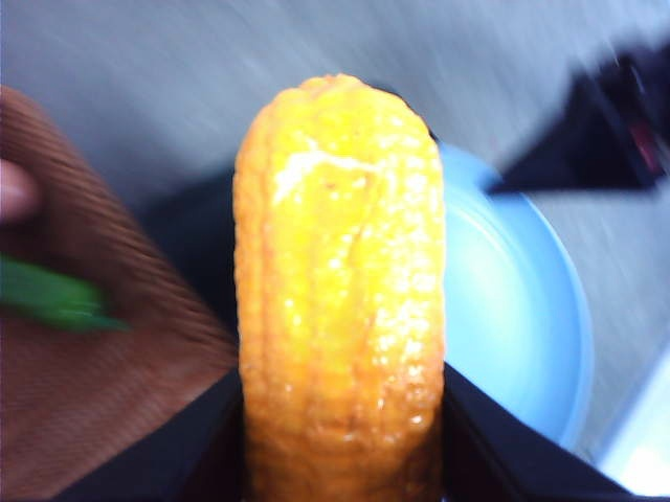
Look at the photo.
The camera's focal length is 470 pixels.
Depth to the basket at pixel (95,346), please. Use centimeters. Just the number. 30.0
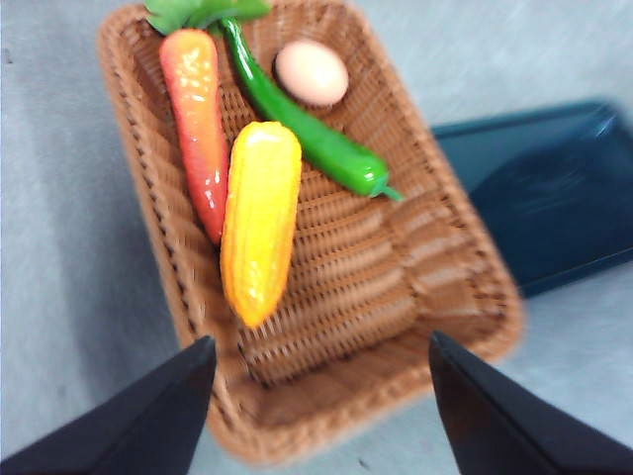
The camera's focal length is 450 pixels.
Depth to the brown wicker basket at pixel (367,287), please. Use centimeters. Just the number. 32.3
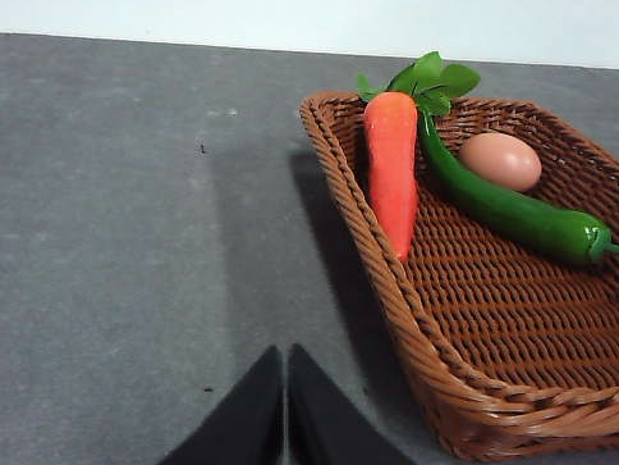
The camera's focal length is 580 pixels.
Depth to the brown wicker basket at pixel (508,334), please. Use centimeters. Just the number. 31.3
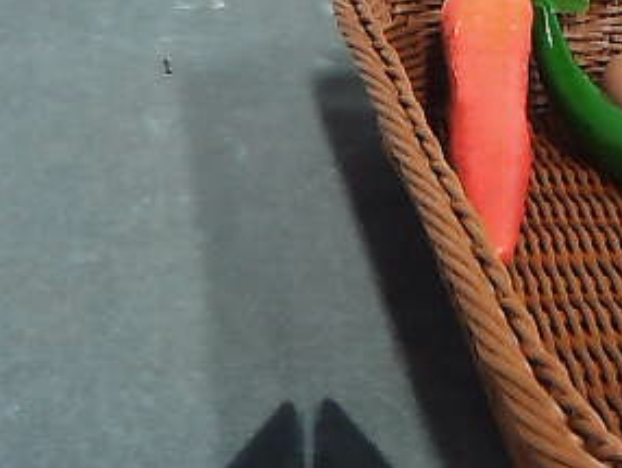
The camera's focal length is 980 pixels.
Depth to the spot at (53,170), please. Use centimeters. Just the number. 39.4
